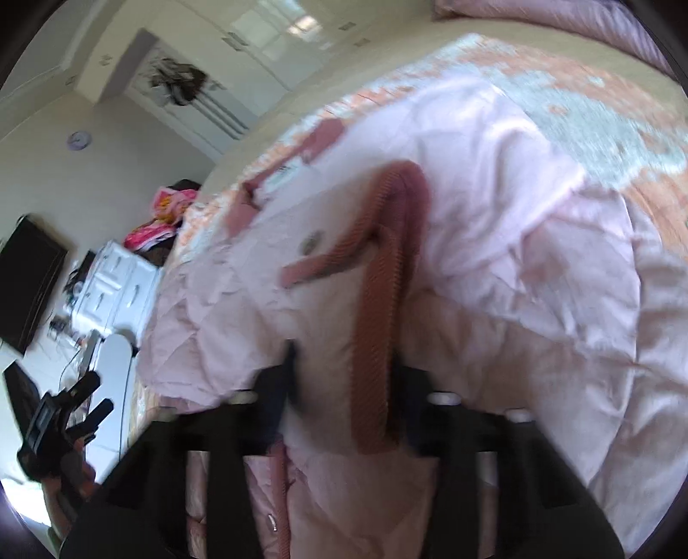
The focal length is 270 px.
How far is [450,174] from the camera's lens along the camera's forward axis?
13.9 cm

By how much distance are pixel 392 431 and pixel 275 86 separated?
2.575 meters

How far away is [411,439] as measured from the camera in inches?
2.59

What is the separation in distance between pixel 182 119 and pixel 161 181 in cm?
97.9

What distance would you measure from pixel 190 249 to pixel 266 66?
2.082 meters

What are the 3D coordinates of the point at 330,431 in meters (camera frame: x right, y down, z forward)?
(-0.005, 0.058, 0.092)

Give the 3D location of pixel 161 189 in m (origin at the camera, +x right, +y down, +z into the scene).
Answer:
(-1.600, -0.825, 1.831)

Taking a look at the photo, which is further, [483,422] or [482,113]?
[482,113]

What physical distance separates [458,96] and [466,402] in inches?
8.33

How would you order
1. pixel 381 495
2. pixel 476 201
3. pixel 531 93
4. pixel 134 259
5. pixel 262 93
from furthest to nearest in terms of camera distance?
pixel 262 93 → pixel 134 259 → pixel 531 93 → pixel 476 201 → pixel 381 495

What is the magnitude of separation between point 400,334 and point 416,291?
2.6 cm

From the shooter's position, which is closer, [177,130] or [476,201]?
[476,201]

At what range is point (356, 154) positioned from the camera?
8.11 inches

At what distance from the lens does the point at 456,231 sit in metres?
0.129

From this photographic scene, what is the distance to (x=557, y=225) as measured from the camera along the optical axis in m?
0.101

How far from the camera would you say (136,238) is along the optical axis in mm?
1358

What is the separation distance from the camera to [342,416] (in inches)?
3.54

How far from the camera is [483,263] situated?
0.419 ft

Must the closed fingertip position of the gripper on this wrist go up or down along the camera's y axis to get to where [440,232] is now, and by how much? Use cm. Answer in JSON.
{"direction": "up", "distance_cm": 6.4}

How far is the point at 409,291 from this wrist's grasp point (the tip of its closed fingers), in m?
0.052

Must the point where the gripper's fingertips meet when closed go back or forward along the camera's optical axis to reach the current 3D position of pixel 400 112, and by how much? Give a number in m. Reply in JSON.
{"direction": "forward", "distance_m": 0.066}

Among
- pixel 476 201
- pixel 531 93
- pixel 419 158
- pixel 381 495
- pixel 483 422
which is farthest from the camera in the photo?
pixel 531 93

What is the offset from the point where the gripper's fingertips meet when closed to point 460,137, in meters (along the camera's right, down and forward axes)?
(0.077, -0.132, 0.014)

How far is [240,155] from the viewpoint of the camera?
903 millimetres

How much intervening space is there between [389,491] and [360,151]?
23.9 cm

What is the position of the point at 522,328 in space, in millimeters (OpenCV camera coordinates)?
(84, 21, 101)

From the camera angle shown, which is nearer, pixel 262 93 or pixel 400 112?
pixel 400 112
